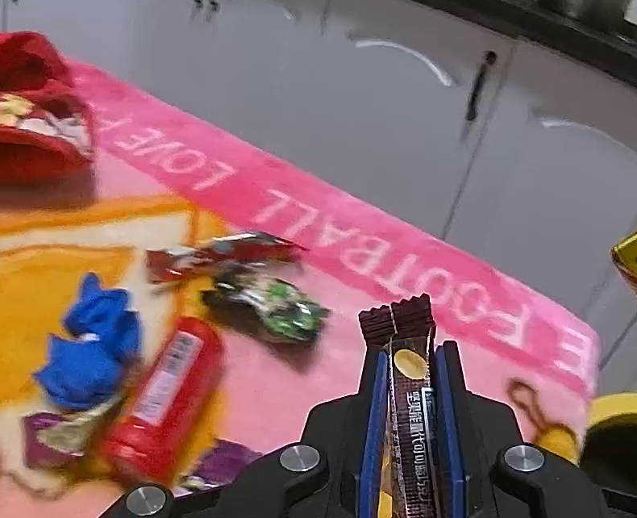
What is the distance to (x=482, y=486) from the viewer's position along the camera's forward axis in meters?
0.072

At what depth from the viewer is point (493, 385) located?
29.3cm

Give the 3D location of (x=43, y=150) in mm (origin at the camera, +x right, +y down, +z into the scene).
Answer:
(-213, -79, 331)

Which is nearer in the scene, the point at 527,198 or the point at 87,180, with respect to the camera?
the point at 87,180

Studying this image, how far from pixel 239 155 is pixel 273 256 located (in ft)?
0.560

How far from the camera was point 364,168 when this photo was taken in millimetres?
997

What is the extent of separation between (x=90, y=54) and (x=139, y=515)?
1604mm

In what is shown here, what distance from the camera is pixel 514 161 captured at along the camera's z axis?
777 mm

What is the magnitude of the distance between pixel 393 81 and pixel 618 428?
714 millimetres

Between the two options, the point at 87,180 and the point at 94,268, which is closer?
the point at 94,268

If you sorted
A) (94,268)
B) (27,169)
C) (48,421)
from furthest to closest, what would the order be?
(27,169), (94,268), (48,421)

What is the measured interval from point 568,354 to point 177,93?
4.224 feet

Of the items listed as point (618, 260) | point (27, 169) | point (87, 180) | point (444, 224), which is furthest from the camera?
point (444, 224)

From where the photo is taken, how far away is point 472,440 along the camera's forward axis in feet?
0.268

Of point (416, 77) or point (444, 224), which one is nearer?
point (416, 77)

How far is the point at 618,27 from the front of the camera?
856 millimetres

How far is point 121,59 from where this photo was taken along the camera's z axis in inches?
56.88

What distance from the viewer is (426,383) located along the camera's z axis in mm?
109

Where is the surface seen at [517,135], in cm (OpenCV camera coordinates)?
(32.3, -20.5, 75.5)

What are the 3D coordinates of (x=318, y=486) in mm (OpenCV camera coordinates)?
(-1, 38, 77)

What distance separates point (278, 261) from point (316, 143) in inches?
29.42

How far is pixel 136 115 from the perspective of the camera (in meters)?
0.504

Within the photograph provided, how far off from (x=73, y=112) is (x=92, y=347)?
22.5 cm
